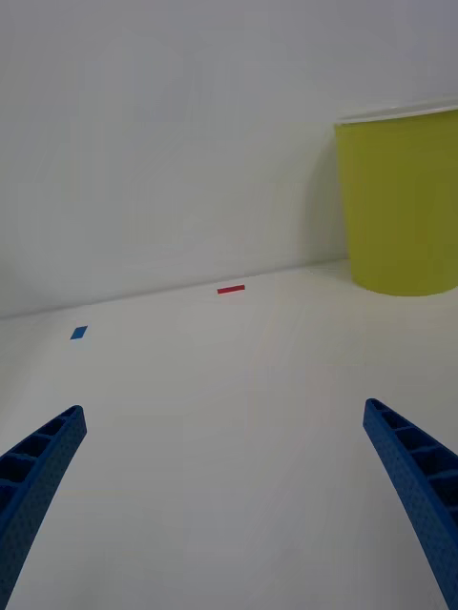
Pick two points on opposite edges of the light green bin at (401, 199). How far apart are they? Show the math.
Actual span ≈ 23.3 cm
Opposite edges: (396, 112), (406, 296)
Apparent span = sqrt((406 - 396)^2 + (296 - 112)^2) = 184 px
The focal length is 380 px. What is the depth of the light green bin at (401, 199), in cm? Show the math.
Distance = focal length * actual span / apparent span = 380 * 23.3 / 184 = 48.1 cm
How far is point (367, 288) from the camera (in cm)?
55.3
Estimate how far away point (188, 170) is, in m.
0.573
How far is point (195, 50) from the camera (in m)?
0.502
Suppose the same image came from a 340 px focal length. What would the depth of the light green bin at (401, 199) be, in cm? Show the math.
Distance = focal length * actual span / apparent span = 340 * 23.3 / 184 = 43.1 cm
